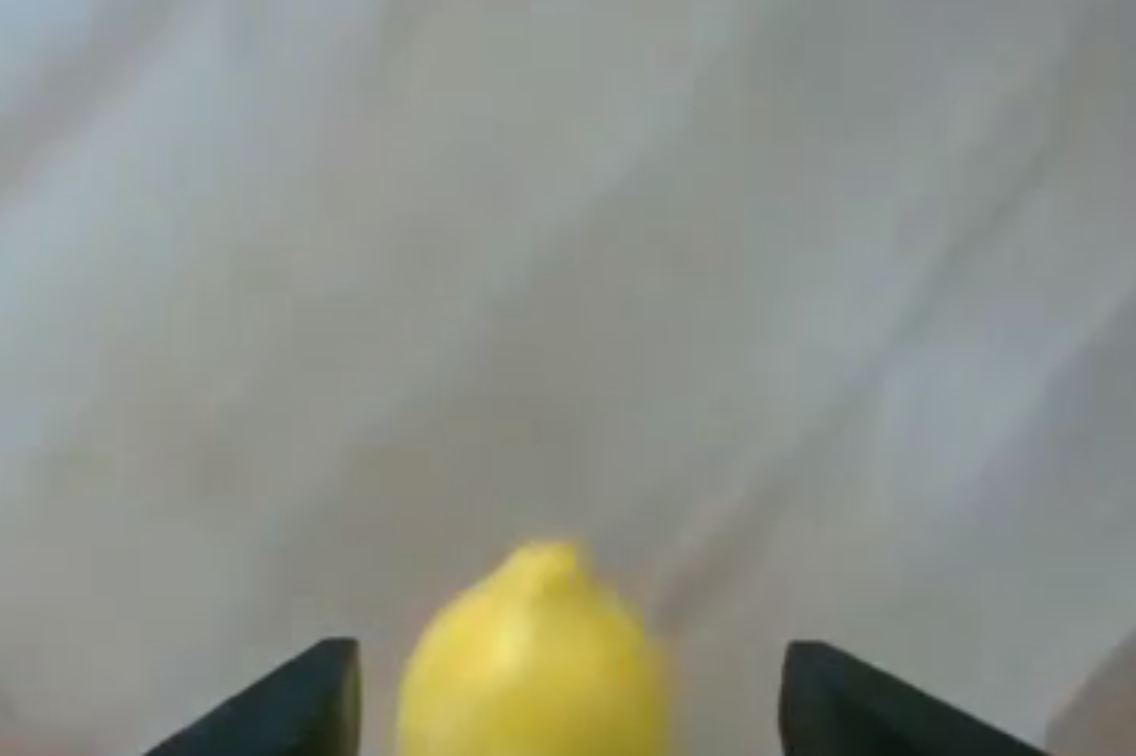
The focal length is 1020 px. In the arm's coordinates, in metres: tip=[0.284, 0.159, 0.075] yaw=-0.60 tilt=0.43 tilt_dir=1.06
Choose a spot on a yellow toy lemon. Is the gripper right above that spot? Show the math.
Yellow toy lemon: at (531, 723)
Spot straight below the gripper: (582, 669)
Offset right in the picture ≈ -0.008 m
Offset up in the picture ≈ -0.008 m
Picture right, in the arm's axes = (cos(yaw), sin(yaw)) = (cos(-0.60), sin(-0.60)) = (0.825, -0.565)
Picture up, in the arm's axes = (-sin(yaw), cos(yaw)) = (0.565, 0.825)
Move = offset right · picture right + offset up · picture up = -0.008 · (0.825, -0.565) + (-0.008) · (0.565, 0.825) = (-0.011, -0.002) m
New position = tip + move = (0.284, 0.159) + (-0.011, -0.002) = (0.273, 0.157) m
Distance to move = √((-0.011)² + (-0.002)²) = 0.011 m
Lined up (within 0.02 m)? 0.011 < 0.02, so yes
